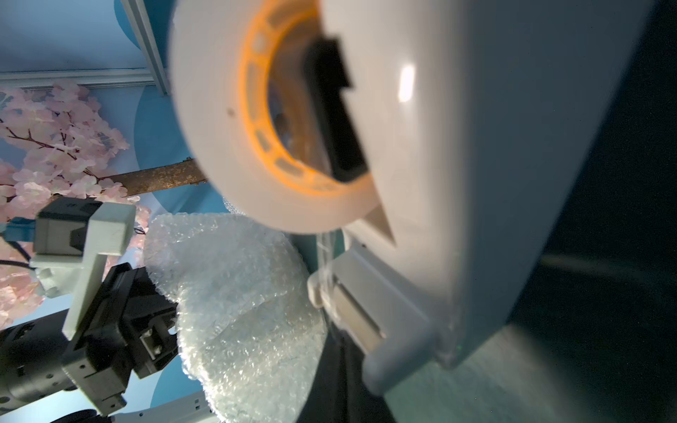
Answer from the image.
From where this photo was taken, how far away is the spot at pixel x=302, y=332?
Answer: 202 millimetres
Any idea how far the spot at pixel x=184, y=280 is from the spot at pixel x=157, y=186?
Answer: 524 millimetres
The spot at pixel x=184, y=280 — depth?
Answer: 188 millimetres
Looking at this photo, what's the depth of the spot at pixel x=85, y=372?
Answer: 166 millimetres
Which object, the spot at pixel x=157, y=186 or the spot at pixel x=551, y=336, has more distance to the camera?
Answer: The spot at pixel x=157, y=186
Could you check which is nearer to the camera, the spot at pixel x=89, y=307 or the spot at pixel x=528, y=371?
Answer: The spot at pixel x=528, y=371
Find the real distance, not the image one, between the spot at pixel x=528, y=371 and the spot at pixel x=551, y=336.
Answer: 16 millimetres
